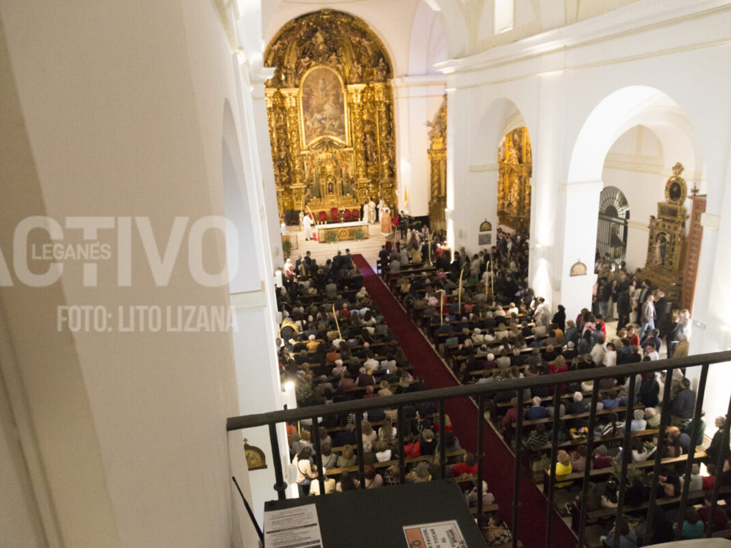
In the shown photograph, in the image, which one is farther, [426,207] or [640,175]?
[426,207]

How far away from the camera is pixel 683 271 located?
14.2 metres

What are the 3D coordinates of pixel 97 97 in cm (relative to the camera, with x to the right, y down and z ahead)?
(-54, -36, 108)

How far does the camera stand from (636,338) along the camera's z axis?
10.2m

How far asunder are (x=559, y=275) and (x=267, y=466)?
9.06 m

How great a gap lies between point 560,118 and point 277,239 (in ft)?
29.6

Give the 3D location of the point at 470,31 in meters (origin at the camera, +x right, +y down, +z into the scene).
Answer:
(3.02, -7.01, 15.75)

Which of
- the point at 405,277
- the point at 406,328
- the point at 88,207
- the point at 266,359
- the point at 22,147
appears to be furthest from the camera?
the point at 405,277

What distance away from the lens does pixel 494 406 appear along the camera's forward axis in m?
8.96

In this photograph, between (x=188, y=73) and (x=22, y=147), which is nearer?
(x=22, y=147)

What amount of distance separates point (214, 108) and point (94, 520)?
8.66ft

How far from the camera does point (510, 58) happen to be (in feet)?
44.4

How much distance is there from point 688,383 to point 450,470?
3941mm

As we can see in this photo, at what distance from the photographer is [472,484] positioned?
6830 mm

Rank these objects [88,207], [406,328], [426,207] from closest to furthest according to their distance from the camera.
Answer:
1. [88,207]
2. [406,328]
3. [426,207]

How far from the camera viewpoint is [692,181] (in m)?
14.0

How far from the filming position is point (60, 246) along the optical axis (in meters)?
0.86

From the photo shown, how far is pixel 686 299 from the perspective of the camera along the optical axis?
14.0 metres

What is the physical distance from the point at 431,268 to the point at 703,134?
32.1ft

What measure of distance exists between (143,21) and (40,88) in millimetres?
833

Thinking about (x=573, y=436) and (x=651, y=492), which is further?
(x=573, y=436)

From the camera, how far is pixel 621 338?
10195mm

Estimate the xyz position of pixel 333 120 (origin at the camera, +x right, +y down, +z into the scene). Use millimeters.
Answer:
(-1507, -7133, 25248)
